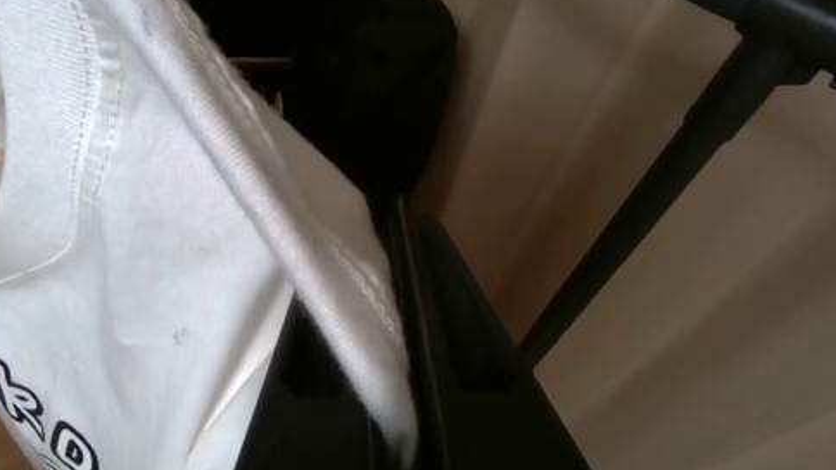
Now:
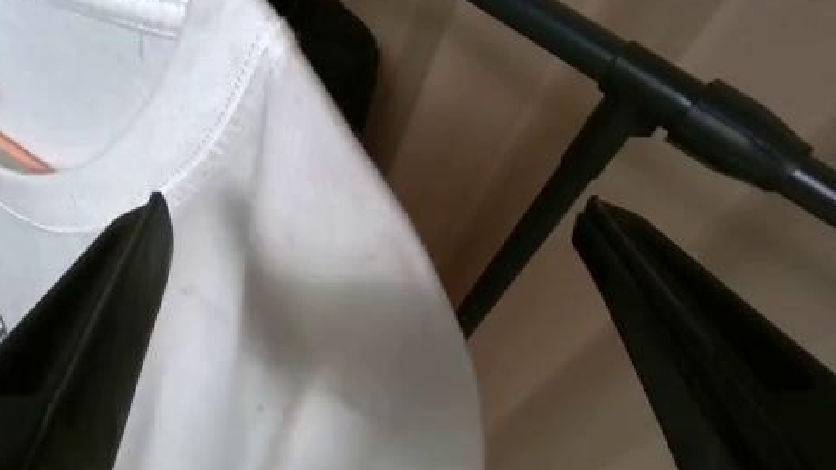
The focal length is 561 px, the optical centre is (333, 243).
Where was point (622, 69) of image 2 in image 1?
[771, 3]
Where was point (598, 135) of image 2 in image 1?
[735, 87]
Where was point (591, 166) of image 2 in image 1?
[722, 125]
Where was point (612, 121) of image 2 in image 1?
[754, 68]
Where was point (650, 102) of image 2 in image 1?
[811, 40]
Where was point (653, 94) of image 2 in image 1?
[814, 29]
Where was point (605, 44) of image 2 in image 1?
out of view
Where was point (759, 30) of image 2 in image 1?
out of view
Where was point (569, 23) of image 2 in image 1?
out of view
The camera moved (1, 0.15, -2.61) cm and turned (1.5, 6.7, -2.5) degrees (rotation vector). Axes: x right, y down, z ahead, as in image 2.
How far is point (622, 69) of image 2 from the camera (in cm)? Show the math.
Match in image 1: (771, 3)
Lens distortion: too large to triangulate
Estimated depth ≈ 24.6 cm
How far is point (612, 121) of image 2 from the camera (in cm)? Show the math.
Match in image 1: (754, 68)
Lens distortion: too large to triangulate
Estimated depth ≈ 26.1 cm
